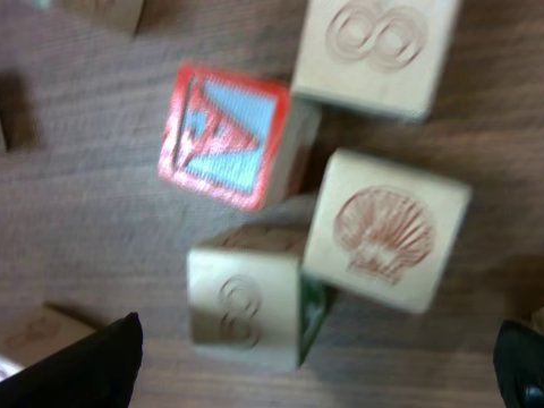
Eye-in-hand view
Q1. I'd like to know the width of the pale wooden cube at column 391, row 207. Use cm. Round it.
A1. 3cm

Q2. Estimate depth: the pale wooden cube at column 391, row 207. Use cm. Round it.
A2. 8cm

